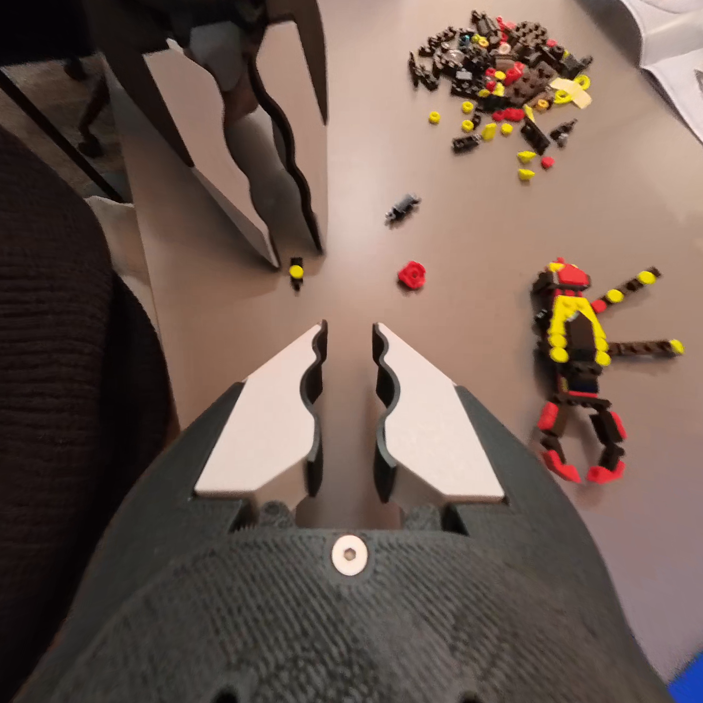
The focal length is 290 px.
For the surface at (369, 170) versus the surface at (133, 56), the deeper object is the surface at (369, 170).
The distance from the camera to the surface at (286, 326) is 7.2 inches.
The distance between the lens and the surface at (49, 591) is 5.0 inches.
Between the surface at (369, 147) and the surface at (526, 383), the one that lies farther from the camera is the surface at (369, 147).
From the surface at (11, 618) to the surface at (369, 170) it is 11.7 inches.
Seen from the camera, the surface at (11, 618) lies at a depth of 4.5 inches.
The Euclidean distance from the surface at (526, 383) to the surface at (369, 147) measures 7.9 inches.
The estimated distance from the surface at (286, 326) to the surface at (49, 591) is 6.2 inches.
